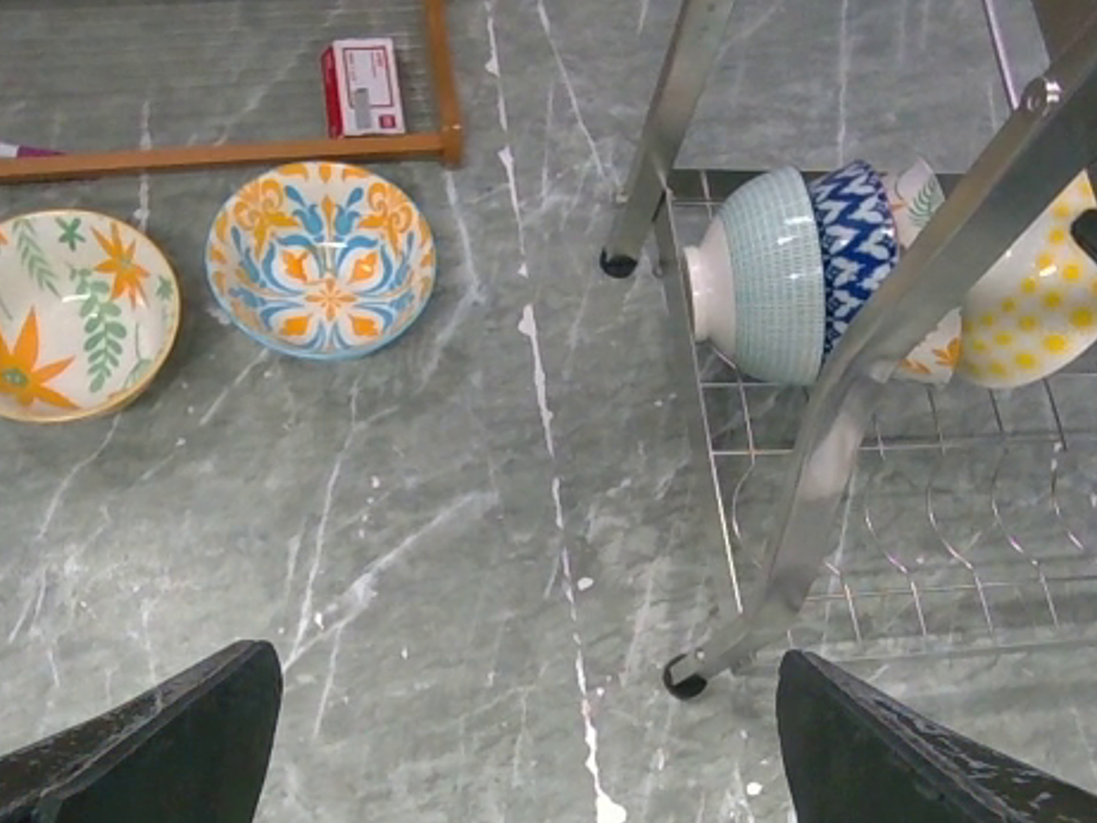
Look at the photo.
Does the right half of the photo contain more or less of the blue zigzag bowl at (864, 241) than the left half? more
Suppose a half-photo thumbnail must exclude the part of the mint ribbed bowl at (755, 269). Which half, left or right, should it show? left
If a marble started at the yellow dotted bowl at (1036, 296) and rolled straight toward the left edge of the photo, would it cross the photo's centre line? yes
